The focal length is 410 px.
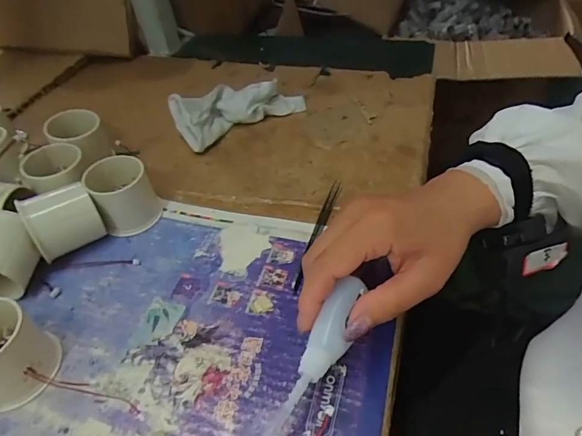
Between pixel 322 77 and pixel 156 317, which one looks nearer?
pixel 156 317

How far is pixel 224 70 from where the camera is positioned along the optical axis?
0.578 m

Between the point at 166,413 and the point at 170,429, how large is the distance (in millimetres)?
10

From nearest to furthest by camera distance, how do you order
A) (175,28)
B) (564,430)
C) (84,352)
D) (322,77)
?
(564,430), (84,352), (322,77), (175,28)

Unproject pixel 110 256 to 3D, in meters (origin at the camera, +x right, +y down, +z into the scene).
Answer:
(-0.154, 0.033, 0.347)

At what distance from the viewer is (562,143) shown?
30.4cm

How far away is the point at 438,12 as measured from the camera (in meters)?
1.535

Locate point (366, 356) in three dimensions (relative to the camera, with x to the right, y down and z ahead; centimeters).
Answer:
(5.0, 9.2, 27.1)

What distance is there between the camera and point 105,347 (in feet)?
0.945

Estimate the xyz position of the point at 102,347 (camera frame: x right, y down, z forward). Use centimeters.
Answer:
(-13.3, 9.2, 28.8)

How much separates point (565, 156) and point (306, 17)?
0.941 meters

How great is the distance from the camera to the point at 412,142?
432 mm

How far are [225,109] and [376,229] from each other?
299 millimetres

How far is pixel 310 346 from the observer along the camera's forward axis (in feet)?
0.781

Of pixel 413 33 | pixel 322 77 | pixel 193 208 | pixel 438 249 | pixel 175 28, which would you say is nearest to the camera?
pixel 438 249

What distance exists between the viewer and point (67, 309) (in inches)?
12.27

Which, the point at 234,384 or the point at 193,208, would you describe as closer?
the point at 234,384

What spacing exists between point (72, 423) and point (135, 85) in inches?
17.93

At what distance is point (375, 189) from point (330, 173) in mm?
48

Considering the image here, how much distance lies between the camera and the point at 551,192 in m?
0.299

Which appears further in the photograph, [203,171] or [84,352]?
[203,171]

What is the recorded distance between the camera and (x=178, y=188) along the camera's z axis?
0.406 metres

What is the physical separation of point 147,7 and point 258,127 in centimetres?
28.4
